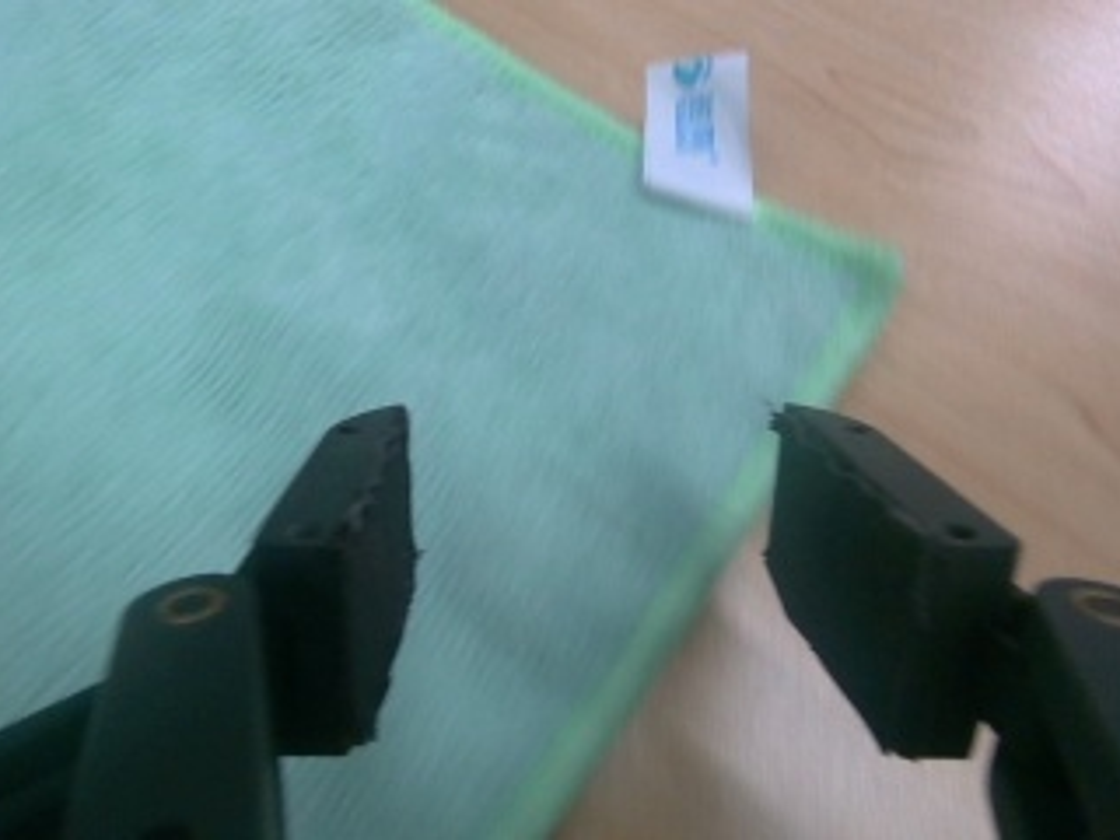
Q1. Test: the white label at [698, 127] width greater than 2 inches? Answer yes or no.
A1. no

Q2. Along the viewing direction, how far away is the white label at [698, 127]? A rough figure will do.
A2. 0.16 meters

